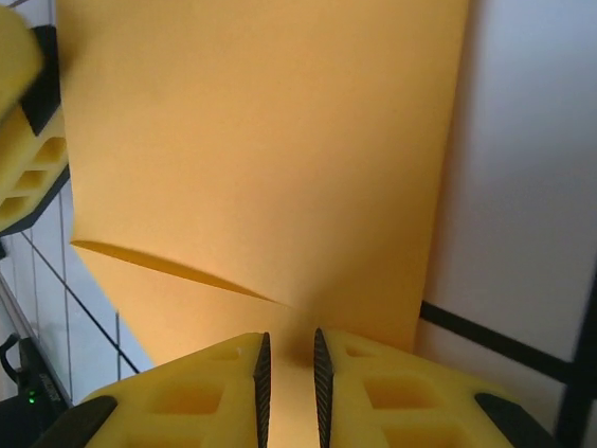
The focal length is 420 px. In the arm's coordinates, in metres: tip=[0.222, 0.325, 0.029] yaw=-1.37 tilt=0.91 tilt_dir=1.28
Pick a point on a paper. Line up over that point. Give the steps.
Paper: at (264, 120)
Where the gripper would land: (320, 341)
Gap right in the image ≈ -0.010 m
Gap up in the image ≈ 0.053 m
Image right, in the arm's axes = (cos(yaw), sin(yaw)) = (cos(-1.37), sin(-1.37)) = (0.199, -0.980)
Image up, in the arm's axes = (-sin(yaw), cos(yaw)) = (0.980, 0.199)
Move = gap right × image right + gap up × image up = -0.010 × (0.199, -0.980) + 0.053 × (0.980, 0.199) = (0.050, 0.020) m
Target = tip + move = (0.222, 0.325) + (0.050, 0.020) = (0.272, 0.345) m
Length of the move = √(0.050² + 0.020²) = 0.054 m
Lined up before the move (within 0.02 m)? 0.054 ≥ 0.02, so no
